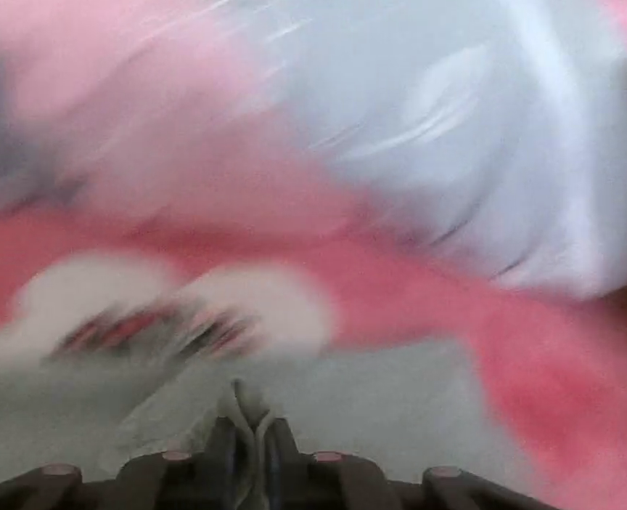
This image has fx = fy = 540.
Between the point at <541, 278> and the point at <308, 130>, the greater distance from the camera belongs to the point at <541, 278>.
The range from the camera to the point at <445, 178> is 29.7 cm.
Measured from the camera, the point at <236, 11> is 27.2 cm away.
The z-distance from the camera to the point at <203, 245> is 34.5 cm.
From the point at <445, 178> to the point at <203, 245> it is 15.7 cm.
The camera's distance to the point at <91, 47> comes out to 27.3 cm.
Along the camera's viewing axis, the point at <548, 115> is 28.0 cm out.
